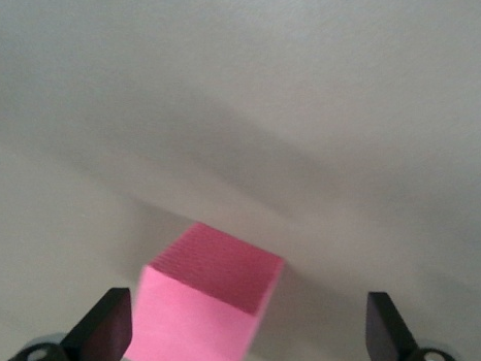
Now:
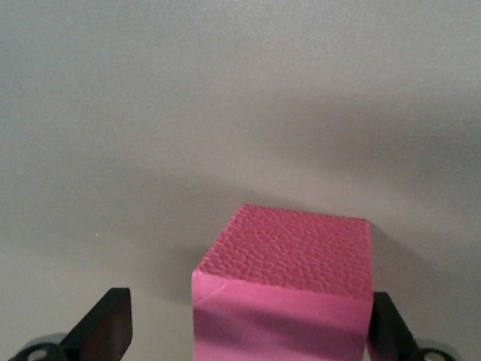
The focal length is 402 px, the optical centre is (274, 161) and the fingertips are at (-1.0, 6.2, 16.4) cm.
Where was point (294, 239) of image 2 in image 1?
[224, 259]
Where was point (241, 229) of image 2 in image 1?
[189, 241]
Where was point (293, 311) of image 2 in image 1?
[207, 312]
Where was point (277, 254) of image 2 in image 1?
[208, 267]
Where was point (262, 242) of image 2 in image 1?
[201, 256]
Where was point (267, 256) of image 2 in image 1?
[201, 267]
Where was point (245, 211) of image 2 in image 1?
[197, 228]
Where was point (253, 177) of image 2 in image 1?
[210, 205]
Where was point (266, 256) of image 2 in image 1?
[200, 267]
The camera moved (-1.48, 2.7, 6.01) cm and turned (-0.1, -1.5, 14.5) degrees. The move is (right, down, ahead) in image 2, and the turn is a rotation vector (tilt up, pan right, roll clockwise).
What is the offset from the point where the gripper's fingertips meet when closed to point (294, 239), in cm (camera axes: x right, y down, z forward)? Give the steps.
Same point in image 1: (224, 259)
Lens distortion: small
With the camera's turn undone = (224, 259) rotated by (0.1, 1.5, -14.5) degrees = (261, 266)
Disparity in x = 261 - 294 = -33 px
Pixels from centre = 261 - 274 = -13 px
Depth = (focal length × move right - pixels from centre × move ahead) / disparity = (402 × (-1.48) - (-13) × 6.01) / (-33) = (-594.96 - (-78.13)) / (-33) = -516.83 / (-33) = 15.7 cm
Right of the camera = (x - centre x) × depth / focal length = (294 - 274) × 15.7 / 402 = 0.8 cm
Down from the camera = (y - centre y) × depth / focal length = (239 - 161) × 15.7 / 402 = 3.0 cm
Offset = (right, down, depth) - fingertips = (0.8, 3.0, 15.7) - (-1.0, 6.2, 16.4) = (1.8, -3.2, -0.7) cm
If I closed now, would that point be between the fingertips? no
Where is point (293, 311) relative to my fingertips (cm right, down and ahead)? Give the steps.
Same point in image 1: (207, 312)
Lens distortion: small
With the camera's turn undone = (207, 312) rotated by (0.1, 1.5, -14.5) degrees = (257, 321)
Disparity in x = 257 - 293 = -36 px
Pixels from centre = 257 - 274 = -17 px
Depth = (focal length × move right - pixels from centre × move ahead) / disparity = (402 × (-1.48) - (-17) × 6.01) / (-36) = (-594.96 - (-102.17)) / (-36) = -492.79 / (-36) = 13.7 cm
Right of the camera = (x - centre x) × depth / focal length = (293 - 274) × 13.7 / 402 = 0.6 cm
Down from the camera = (y - centre y) × depth / focal length = (311 - 161) × 13.7 / 402 = 5.1 cm
Offset = (right, down, depth) - fingertips = (0.6, 5.1, 13.7) - (-1.0, 6.2, 16.4) = (1.6, -1.1, -2.7) cm
If I closed now, would that point be between the fingertips? maybe
